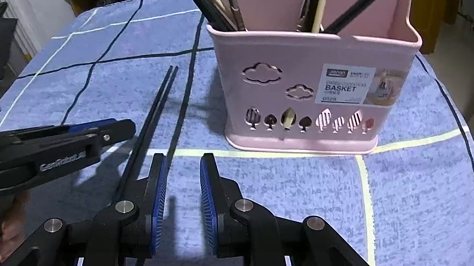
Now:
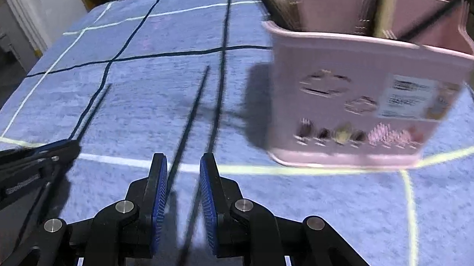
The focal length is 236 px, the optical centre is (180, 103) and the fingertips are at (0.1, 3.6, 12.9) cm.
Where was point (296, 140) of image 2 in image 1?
[248, 127]
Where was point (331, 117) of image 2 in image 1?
[275, 104]
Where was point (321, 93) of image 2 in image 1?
[261, 82]
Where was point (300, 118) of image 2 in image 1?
[247, 106]
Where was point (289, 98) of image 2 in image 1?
[234, 88]
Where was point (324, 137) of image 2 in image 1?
[272, 123]
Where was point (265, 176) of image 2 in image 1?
[222, 158]
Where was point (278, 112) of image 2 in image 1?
[229, 101]
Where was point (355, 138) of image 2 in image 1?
[301, 124]
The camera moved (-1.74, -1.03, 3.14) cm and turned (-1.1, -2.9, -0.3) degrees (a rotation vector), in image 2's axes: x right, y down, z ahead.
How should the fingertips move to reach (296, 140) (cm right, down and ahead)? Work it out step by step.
Same point in image 1: (248, 127)
Lens distortion: too large to triangulate
Depth by eye ≈ 14.7 cm
Right of the camera ≈ 7.9 cm
Down from the camera ≈ 2.6 cm
Offset = (right, down, depth) − fingertips = (7.9, 2.6, 14.7) − (0.1, 3.6, 12.9) = (7.8, -1.0, 1.8) cm
Would the fingertips close on that exact spot? no
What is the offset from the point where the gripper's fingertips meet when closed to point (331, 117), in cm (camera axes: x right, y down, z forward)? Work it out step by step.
Same point in image 1: (275, 104)
Lens distortion: too large to triangulate
Depth by eye ≈ 12.0 cm
Right of the camera ≈ 9.0 cm
Down from the camera ≈ 0.8 cm
Offset = (right, down, depth) − fingertips = (9.0, 0.8, 12.0) − (0.1, 3.6, 12.9) = (8.9, -2.8, -0.9) cm
Would the fingertips close on that exact spot? no
